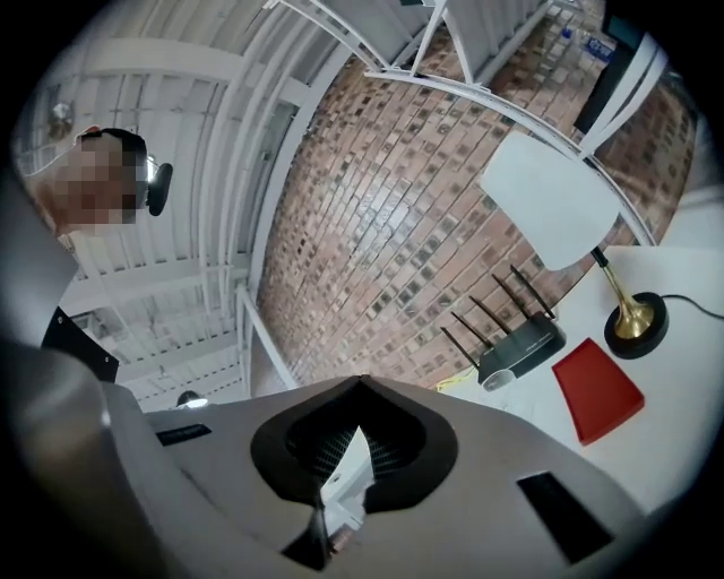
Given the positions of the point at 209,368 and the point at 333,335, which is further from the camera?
the point at 209,368

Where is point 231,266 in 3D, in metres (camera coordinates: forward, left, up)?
(1.583, 1.419, 0.265)

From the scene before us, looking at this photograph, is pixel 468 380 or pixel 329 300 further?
pixel 329 300

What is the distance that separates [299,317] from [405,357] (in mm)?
932

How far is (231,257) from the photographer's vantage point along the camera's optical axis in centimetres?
152.6

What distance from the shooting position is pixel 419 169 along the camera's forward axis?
1.918 ft

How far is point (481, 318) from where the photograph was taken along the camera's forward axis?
55.8 cm

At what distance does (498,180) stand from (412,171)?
530 mm

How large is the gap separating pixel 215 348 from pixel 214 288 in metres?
1.547

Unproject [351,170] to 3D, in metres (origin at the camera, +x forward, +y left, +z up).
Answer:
(0.778, 0.056, 0.626)

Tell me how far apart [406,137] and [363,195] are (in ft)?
1.076

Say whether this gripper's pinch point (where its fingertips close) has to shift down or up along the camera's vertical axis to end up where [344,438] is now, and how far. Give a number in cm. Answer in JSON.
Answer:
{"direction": "down", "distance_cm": 4.3}

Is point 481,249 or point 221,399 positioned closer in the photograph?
point 481,249

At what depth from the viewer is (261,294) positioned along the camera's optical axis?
5.983 ft

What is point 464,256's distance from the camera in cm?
56.1

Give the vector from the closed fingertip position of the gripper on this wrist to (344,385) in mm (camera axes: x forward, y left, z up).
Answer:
(-10, 4, -5)

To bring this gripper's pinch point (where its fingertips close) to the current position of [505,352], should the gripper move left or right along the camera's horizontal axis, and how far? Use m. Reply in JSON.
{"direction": "right", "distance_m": 0.434}

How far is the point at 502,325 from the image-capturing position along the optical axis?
1.649 feet

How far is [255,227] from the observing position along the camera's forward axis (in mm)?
1913

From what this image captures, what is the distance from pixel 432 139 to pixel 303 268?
3.481 ft

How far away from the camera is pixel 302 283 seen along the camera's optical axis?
4.019 feet

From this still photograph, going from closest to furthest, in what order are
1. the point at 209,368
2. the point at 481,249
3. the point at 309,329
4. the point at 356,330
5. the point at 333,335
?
the point at 481,249
the point at 356,330
the point at 333,335
the point at 309,329
the point at 209,368

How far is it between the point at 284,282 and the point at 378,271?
0.958 metres

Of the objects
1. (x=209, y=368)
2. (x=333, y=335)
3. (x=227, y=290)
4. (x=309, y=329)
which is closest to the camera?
(x=333, y=335)

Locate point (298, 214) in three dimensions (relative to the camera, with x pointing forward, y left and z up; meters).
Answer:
(1.113, 0.454, 0.543)

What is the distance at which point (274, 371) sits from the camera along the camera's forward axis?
2.179 metres

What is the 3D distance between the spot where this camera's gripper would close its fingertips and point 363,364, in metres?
0.969
